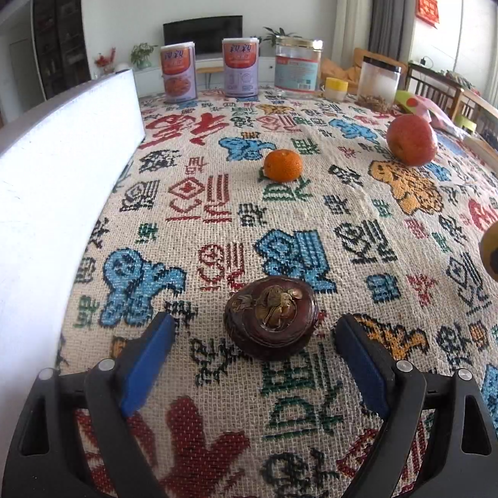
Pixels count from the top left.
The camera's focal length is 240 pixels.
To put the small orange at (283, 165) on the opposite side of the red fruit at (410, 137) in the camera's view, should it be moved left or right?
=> right
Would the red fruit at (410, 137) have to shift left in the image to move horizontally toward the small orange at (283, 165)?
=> yes
